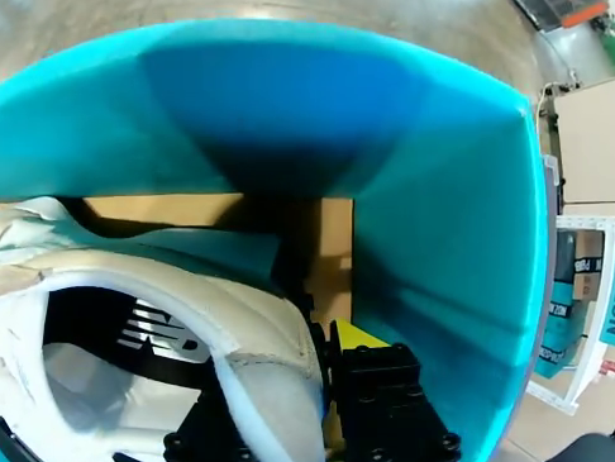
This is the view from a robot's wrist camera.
Question: Am I right that the spot at pixel (378, 186) is closer to the camera than the spot at pixel (333, 231), or not?
Answer: yes

Question: Am I right that the spot at pixel (113, 210) is closer to the camera than the spot at pixel (439, 289), or not?
Answer: no

Question: depth of the spot at pixel (373, 261)
Reply in plain English.
Answer: It's about 15.1 centimetres away.

Question: I want to know how far the spot at pixel (365, 262) is from the camera. Reply in plain English.
Answer: Approximately 16.4 centimetres.

Question: Checking: how far is the spot at pixel (103, 224) from my camera right now? Reply in plain English.
Answer: Its depth is about 15.0 centimetres.

Question: What's the spatial distance between the spot at pixel (373, 261) and the spot at pixel (333, 231)? Reply in plain English.
Answer: Close to 3.9 centimetres.

